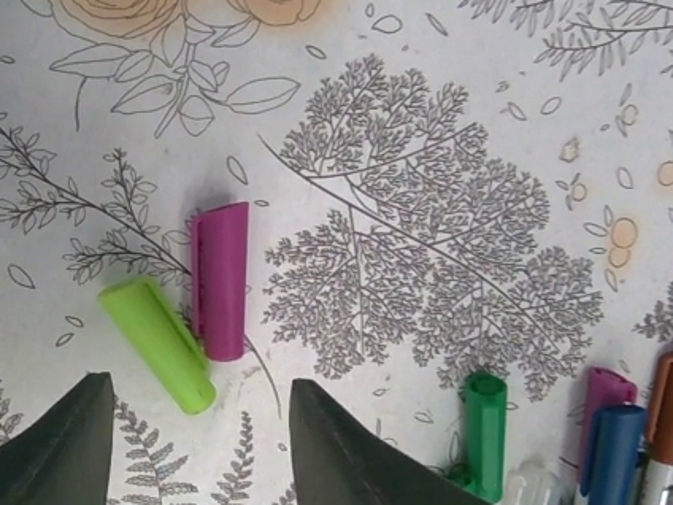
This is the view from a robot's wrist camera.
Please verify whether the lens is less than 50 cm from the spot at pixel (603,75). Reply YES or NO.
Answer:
YES.
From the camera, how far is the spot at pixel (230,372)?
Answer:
I'd estimate 18.9 cm.
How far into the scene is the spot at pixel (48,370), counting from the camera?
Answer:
16.7 cm or so.
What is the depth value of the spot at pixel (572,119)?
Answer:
It's 22.5 cm away.
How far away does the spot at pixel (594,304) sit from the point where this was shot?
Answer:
It's roughly 24.2 cm from the lens.
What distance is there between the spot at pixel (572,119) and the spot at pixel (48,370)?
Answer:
Close to 17.1 cm.
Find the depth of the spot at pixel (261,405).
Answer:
Looks like 19.5 cm.
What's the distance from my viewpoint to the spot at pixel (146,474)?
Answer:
18.3 cm from the camera.
